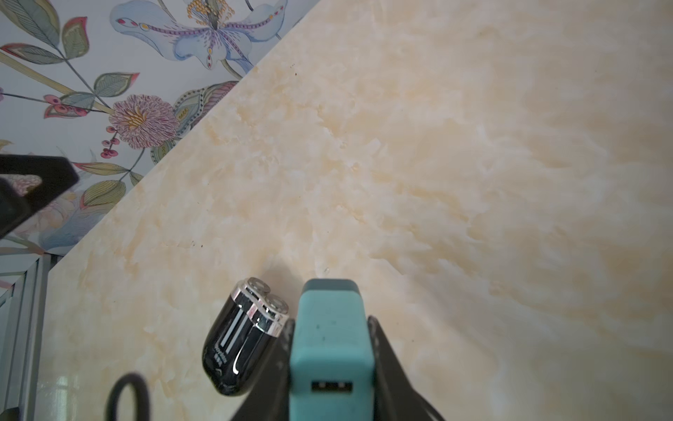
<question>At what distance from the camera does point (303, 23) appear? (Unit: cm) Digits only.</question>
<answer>35.4</answer>
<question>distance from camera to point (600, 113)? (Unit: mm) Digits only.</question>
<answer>164</answer>
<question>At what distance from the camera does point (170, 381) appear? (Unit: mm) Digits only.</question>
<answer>217</answer>
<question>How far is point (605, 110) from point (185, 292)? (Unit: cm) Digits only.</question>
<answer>38.6</answer>
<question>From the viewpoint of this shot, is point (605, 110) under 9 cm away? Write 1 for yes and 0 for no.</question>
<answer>0</answer>
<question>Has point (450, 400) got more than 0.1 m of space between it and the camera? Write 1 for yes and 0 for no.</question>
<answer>1</answer>
